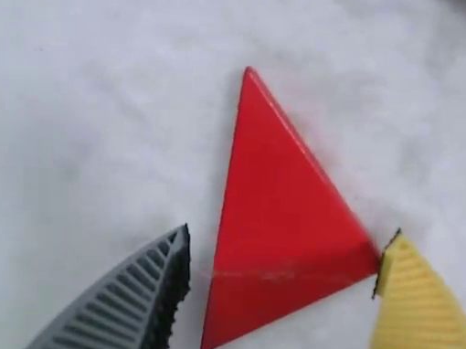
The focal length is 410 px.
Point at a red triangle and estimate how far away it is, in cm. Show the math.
Position in the image: (293, 246)
Opposite edges: (223, 209), (365, 231)
Apparent span = √((365 - 223)² + (231 - 209)²) = 144 px
True span ≈ 4.2 cm
Distance from the camera = focal length × true span / apparent span = 410 × 4.2 / 144 = 12.0 cm
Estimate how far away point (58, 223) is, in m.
0.163
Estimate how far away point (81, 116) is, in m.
0.147
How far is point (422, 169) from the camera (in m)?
0.119
